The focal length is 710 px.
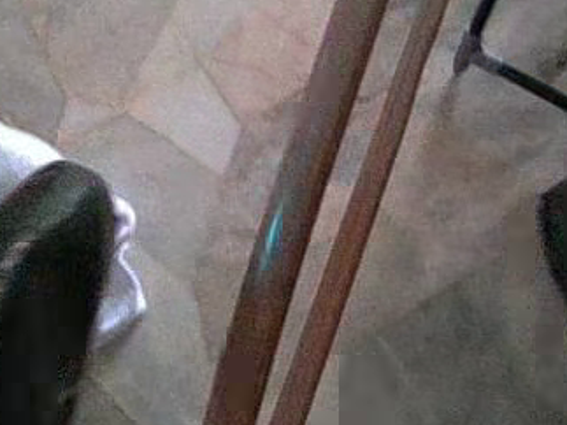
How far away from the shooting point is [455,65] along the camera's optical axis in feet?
2.766

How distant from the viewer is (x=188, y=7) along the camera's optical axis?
90.8 centimetres

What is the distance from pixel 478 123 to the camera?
82.3 centimetres

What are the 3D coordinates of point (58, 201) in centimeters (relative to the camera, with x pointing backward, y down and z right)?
(-8.8, -0.1, -2.8)

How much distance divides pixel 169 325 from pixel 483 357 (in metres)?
0.336

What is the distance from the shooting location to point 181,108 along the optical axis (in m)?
0.870

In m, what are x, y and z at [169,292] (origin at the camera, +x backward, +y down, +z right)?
(-0.806, 0.088, -0.127)

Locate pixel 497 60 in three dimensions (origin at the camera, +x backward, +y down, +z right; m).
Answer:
(-0.803, -0.173, 0.245)

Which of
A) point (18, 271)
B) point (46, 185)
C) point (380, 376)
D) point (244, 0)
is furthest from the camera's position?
point (244, 0)

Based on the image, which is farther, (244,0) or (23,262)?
(244,0)

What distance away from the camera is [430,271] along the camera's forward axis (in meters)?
0.783

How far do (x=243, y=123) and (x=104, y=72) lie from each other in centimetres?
19.6

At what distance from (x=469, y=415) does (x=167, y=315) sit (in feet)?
1.094

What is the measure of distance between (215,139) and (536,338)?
419 mm

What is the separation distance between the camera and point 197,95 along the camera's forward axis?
34.34 inches

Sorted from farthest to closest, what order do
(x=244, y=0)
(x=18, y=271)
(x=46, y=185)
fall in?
(x=244, y=0) > (x=46, y=185) > (x=18, y=271)

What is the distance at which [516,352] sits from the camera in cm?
75.2

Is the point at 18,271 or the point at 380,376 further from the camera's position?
the point at 380,376

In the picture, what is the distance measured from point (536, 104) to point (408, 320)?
0.962 feet

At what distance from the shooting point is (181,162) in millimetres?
849

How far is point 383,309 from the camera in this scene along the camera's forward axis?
0.777 metres
